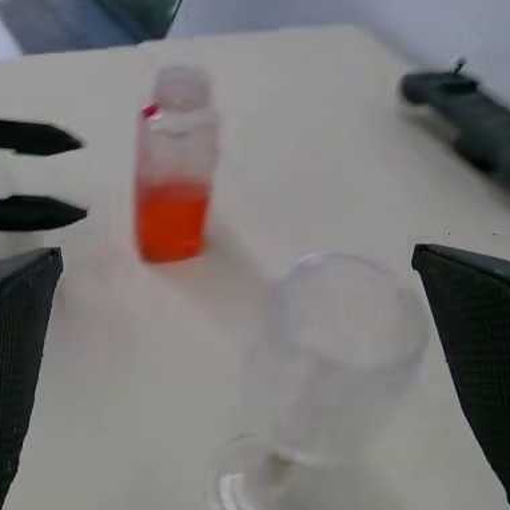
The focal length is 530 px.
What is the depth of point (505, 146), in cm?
54.3
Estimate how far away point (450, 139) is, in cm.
63.9
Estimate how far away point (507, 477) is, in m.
0.074
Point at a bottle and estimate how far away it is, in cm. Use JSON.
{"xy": [180, 127], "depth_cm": 36.4}
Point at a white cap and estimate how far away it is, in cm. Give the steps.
Position in the image: (183, 86)
Edges: (155, 88), (210, 88)
Size in the image = 210 − 155 = 55 px
Physical size ≈ 3.9 cm
Distance = focal length × physical size / size in the image = 530 × 3.9 / 55 = 37.6 cm
